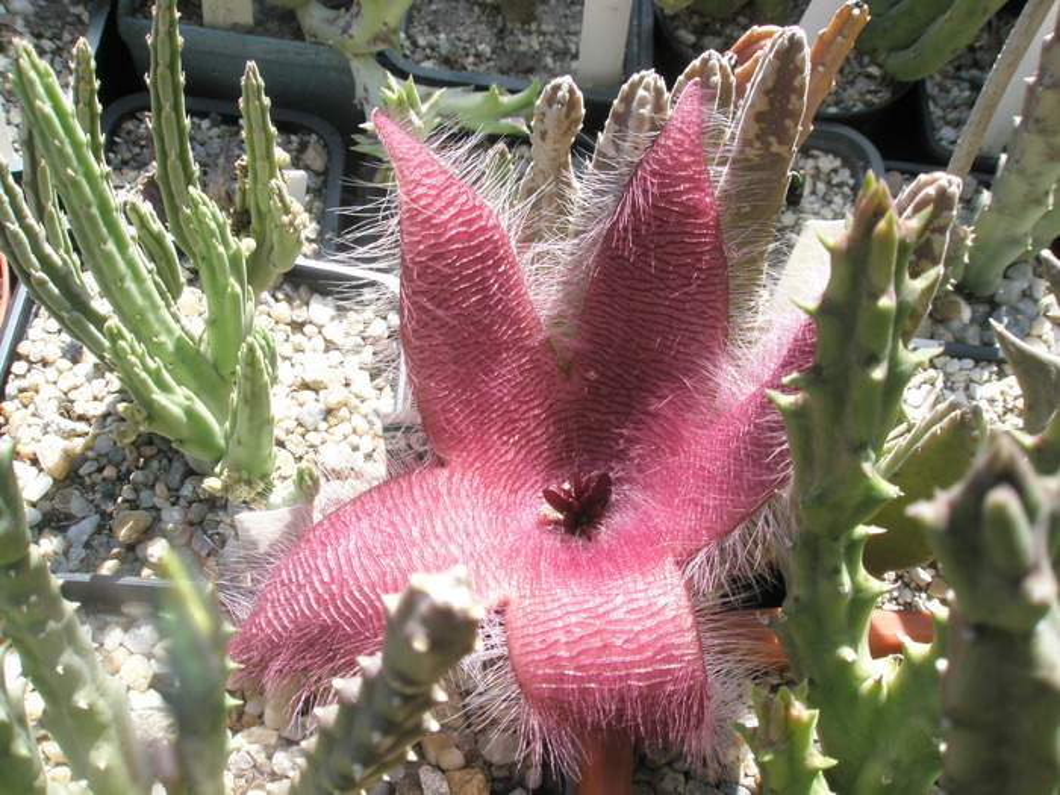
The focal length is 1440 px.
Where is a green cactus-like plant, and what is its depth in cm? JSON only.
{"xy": [392, 686], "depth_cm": 27.7}
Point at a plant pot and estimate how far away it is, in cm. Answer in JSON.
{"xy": [282, 126], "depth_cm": 62.3}
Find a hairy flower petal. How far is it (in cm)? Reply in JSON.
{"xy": [651, 291], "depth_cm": 39.2}
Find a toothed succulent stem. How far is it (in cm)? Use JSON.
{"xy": [267, 191], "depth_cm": 48.3}
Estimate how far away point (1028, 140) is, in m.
0.499
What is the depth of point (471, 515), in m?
0.382
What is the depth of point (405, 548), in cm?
36.1
